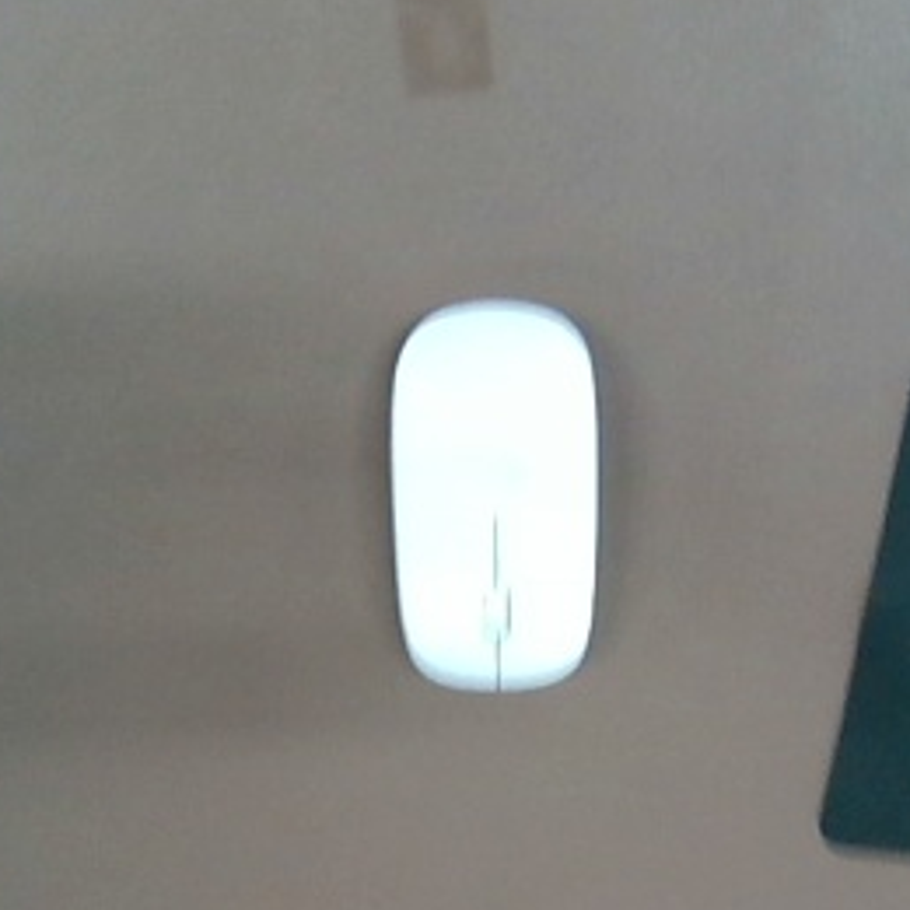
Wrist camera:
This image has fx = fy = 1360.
Input: Give your best guess for how wide the mouse is. [cm]
If it isn't there, say "null".
Output: roughly 6.1 centimeters
